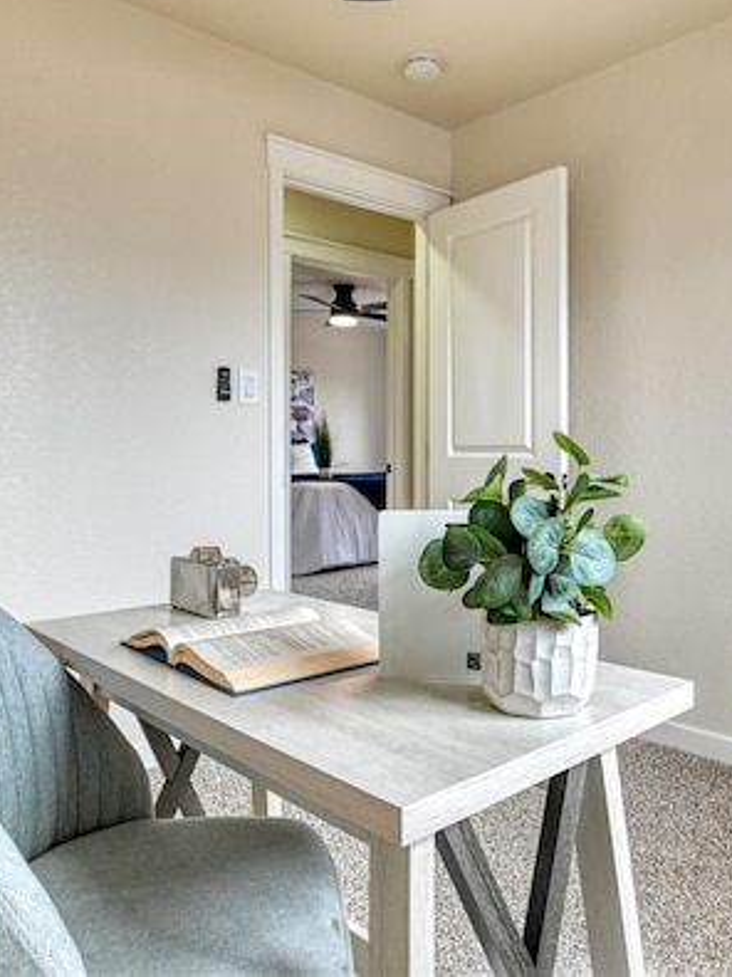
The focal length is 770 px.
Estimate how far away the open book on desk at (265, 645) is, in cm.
112.0
